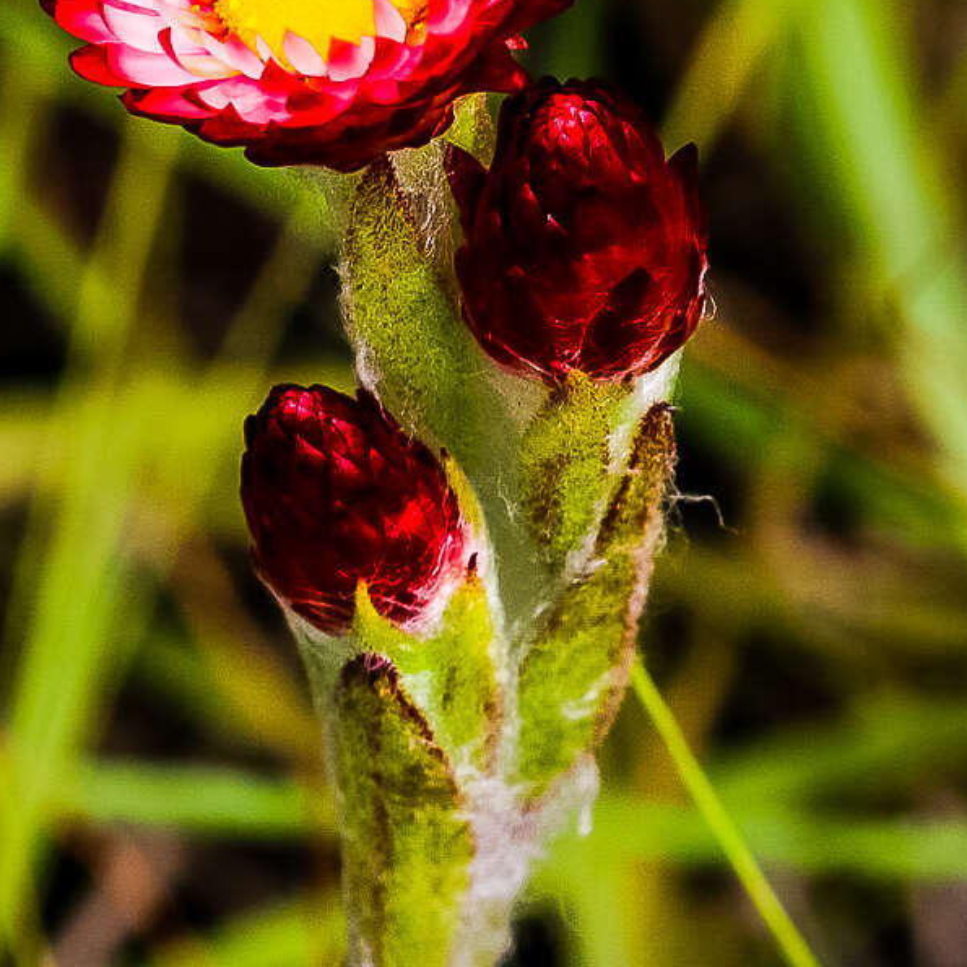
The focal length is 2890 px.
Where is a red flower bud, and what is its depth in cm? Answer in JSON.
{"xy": [577, 238], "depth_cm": 15.3}
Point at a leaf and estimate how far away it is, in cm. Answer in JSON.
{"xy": [400, 828], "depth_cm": 16.6}
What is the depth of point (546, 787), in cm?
17.0
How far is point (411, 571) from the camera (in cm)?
15.7
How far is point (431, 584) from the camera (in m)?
0.160
